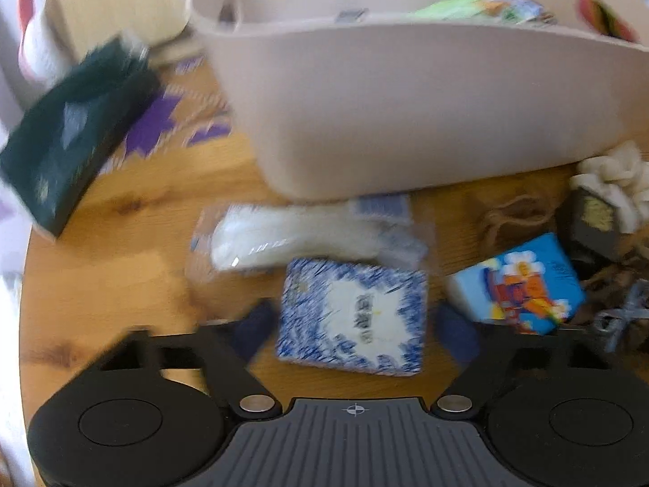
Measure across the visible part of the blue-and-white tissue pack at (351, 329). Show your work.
Real span: about 4.8 cm
Edge pixels: (347, 370), (360, 264)
Apparent span = sqrt((360 - 347)^2 + (370 - 264)^2) = 107 px
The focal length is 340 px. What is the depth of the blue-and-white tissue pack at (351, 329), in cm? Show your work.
Depth = focal length * real span / apparent span = 340 * 4.8 / 107 = 15.3 cm
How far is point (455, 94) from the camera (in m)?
0.11
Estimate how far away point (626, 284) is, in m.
0.14
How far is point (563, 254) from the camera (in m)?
0.16
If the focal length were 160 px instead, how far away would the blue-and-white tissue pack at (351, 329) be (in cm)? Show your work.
Depth = focal length * real span / apparent span = 160 * 4.8 / 107 = 7.2 cm
